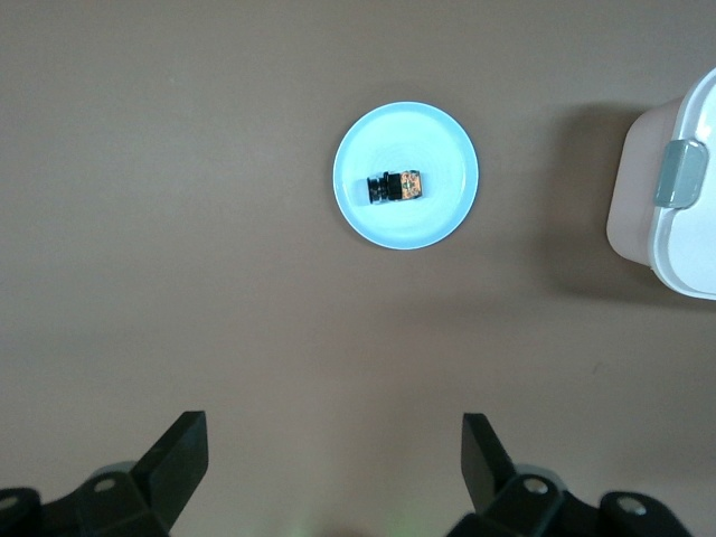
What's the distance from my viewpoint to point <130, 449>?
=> 0.64 m
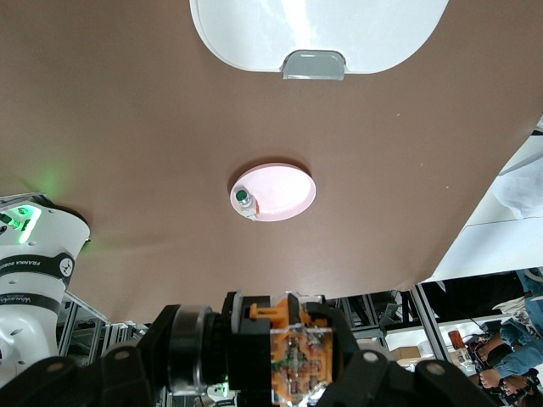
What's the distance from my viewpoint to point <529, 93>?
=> 0.59 m
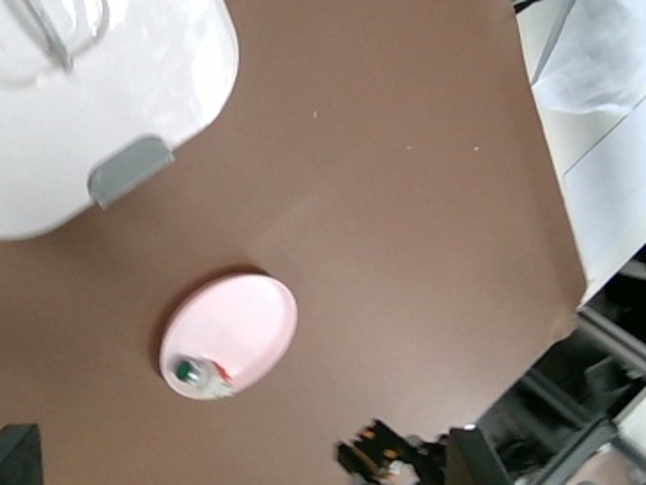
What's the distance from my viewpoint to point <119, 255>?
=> 0.71 m
